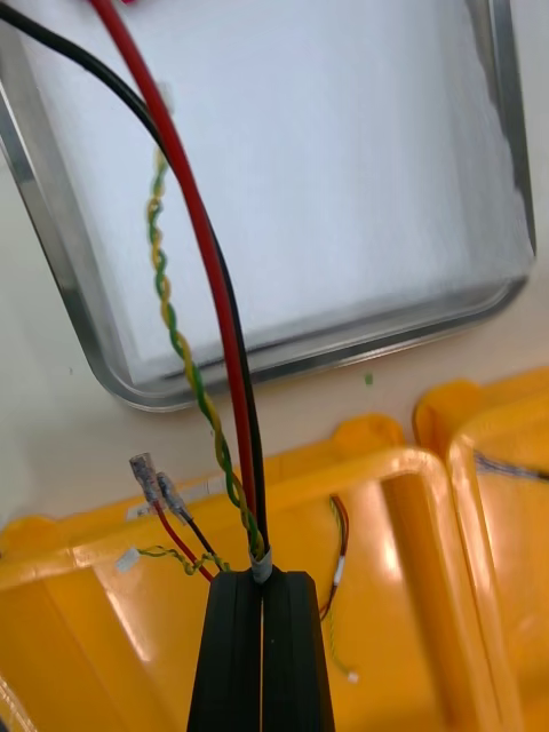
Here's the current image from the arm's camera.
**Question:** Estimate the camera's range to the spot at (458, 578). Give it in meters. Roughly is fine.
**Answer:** About 0.27 m.

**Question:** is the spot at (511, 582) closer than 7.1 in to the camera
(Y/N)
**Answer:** N.

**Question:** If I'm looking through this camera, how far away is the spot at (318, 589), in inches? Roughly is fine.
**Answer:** 13 in from the camera.

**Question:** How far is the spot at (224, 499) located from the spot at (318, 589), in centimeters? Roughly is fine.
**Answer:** Straight line: 15 cm.

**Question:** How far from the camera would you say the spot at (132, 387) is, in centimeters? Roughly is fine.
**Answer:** I'd estimate 26 cm.

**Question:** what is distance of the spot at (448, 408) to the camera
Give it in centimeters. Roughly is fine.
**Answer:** The depth is 29 cm.

